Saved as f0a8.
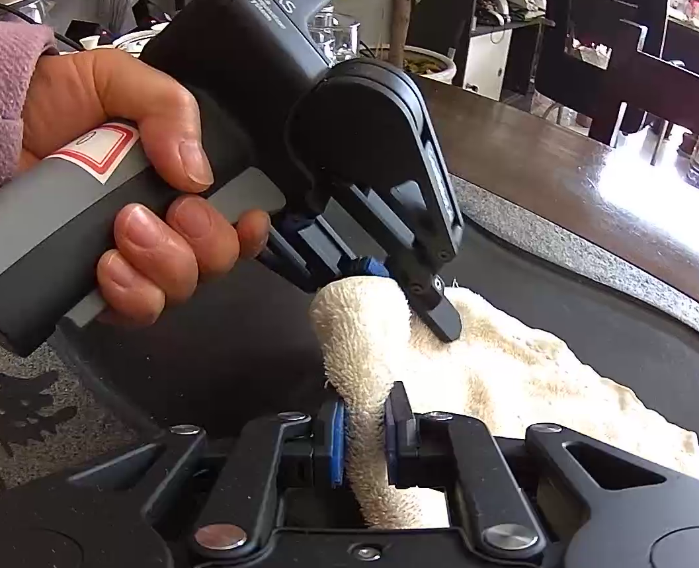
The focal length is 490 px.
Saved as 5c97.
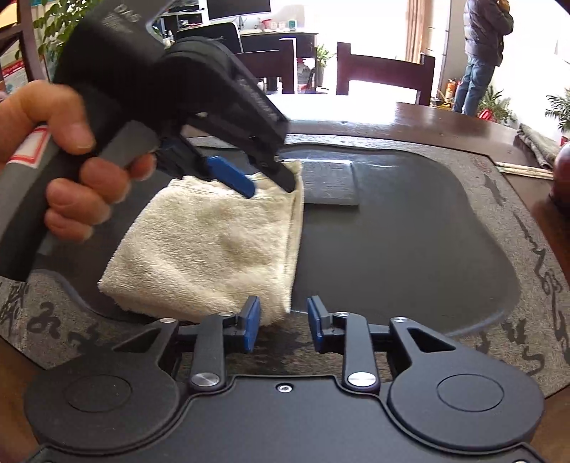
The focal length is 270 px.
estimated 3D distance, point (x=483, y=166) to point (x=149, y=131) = 48 cm
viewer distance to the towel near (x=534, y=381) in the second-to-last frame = 24 cm
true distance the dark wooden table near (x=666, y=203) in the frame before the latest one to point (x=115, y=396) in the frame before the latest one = 48 cm
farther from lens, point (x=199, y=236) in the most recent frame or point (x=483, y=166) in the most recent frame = point (x=483, y=166) in the most recent frame
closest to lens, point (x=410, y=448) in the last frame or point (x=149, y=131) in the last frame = point (x=410, y=448) in the last frame
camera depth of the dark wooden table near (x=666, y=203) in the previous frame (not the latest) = 41 cm
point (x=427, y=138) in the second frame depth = 40 cm
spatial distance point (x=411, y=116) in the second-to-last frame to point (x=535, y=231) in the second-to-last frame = 24 cm
